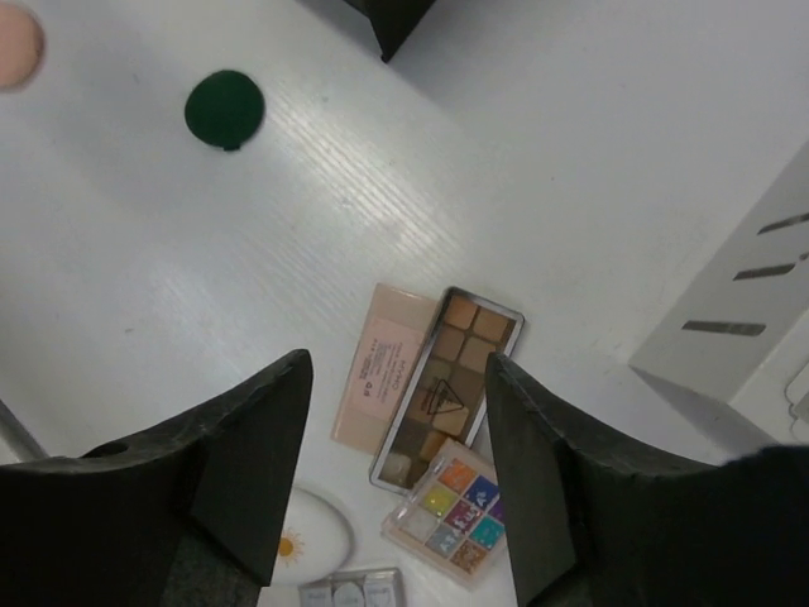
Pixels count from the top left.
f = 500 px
Toward the brown palette at <449, 386>, the oval compact must move in the image in this vertical direction: up.
In this shot, the vertical image direction of the brown palette at <449, 386> with respect to the colourful palette at <455, 506> is up.
In image coordinates, the gripper lies on the following side of the colourful palette at <455, 506>: left.
